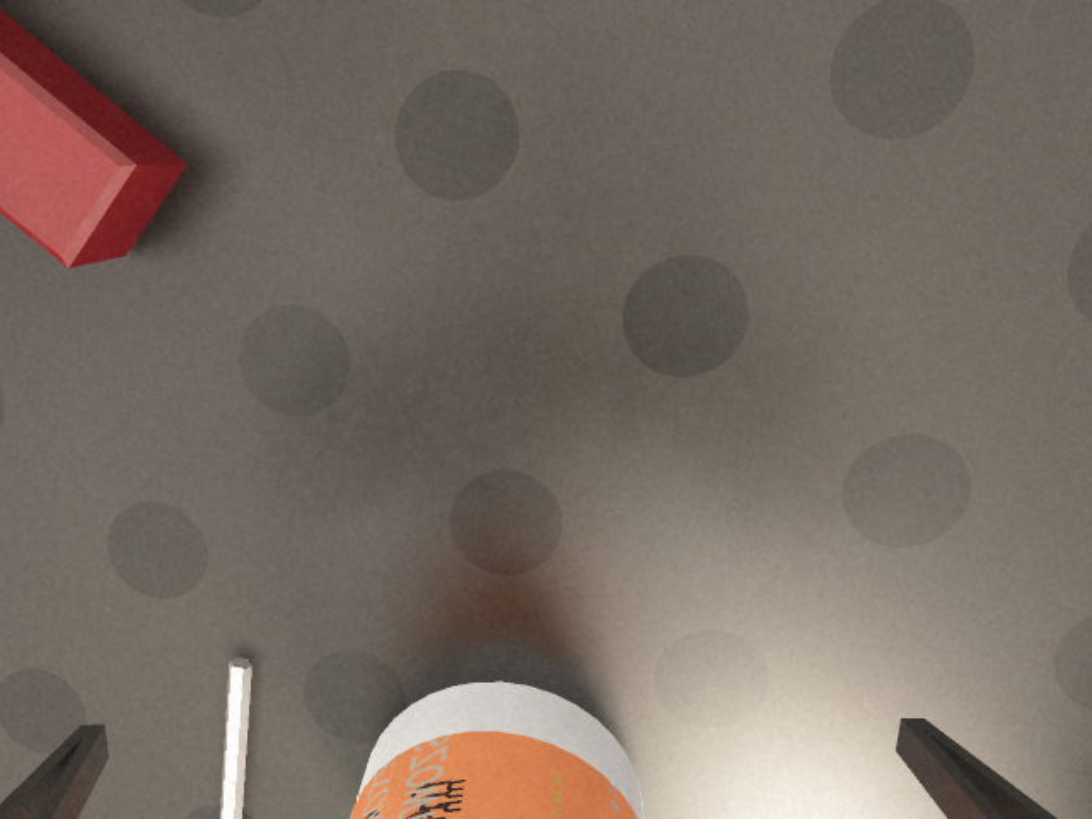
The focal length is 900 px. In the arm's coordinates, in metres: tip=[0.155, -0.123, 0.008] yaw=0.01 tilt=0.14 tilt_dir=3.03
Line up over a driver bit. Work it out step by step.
Driver bit: at (236, 737)
Spot straight below the gripper: (517, 588)
Gap right in the image: about -0.052 m
Gap up in the image: about -0.032 m
Image right, in the arm's axes = (cos(yaw), sin(yaw)) = (cos(0.01), sin(0.01)) = (1.000, 0.010)
Image up, in the arm's axes = (-sin(yaw), cos(yaw)) = (-0.010, 1.000)
Move = gap right * image right + gap up * image up = -0.052 * (1.000, 0.010) + (-0.032) * (-0.010, 1.000) = (-0.052, -0.033) m
New position = tip + move = (0.155, -0.123) + (-0.052, -0.033) = (0.103, -0.156) m
Length of the move = sqrt((-0.052)^2 + (-0.033)^2) = 0.062 m
Lined up before the move (within 0.02 m)? 0.062 >= 0.02, so no
